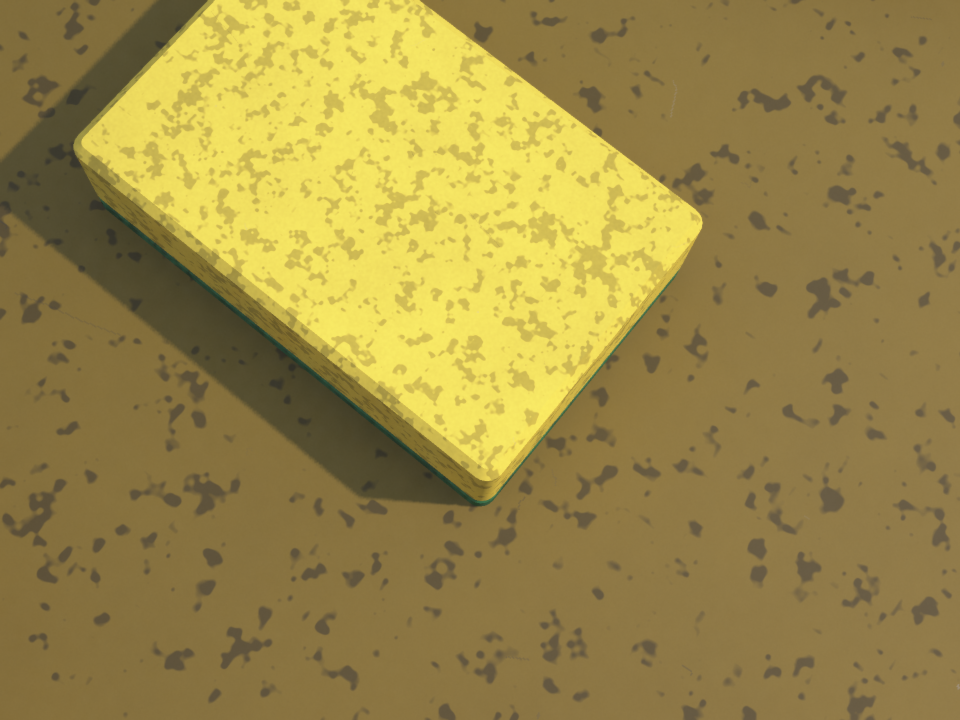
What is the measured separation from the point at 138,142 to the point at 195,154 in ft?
0.039

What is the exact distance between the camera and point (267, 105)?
0.319 metres

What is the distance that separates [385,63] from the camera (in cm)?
32.3

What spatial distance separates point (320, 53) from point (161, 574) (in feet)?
0.375

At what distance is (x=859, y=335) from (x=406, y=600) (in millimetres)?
117

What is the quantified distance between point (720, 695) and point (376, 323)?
0.350 feet

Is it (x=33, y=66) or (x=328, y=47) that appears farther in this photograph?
(x=33, y=66)

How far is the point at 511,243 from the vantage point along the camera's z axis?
31.4 centimetres

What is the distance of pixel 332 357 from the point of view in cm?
30.7

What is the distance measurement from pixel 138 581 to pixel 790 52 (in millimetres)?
191

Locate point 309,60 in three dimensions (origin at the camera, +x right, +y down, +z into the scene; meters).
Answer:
(-0.035, -0.062, 0.322)

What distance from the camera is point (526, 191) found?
12.47 inches

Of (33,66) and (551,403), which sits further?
(33,66)

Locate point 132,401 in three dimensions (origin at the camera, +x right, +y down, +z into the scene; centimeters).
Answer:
(-7.5, 0.9, 33.6)

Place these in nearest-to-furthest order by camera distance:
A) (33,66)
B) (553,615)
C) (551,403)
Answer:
1. (551,403)
2. (553,615)
3. (33,66)

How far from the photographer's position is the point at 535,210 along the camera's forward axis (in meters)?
0.316

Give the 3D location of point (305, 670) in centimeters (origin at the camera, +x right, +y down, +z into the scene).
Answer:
(-3.6, 6.5, 32.3)

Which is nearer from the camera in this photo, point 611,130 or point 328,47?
point 328,47

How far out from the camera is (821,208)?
35.4cm

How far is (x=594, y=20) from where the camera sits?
0.364 m

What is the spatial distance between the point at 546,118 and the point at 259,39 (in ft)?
0.204

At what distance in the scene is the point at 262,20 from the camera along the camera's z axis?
324 millimetres

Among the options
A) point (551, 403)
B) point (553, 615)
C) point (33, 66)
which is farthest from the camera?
point (33, 66)
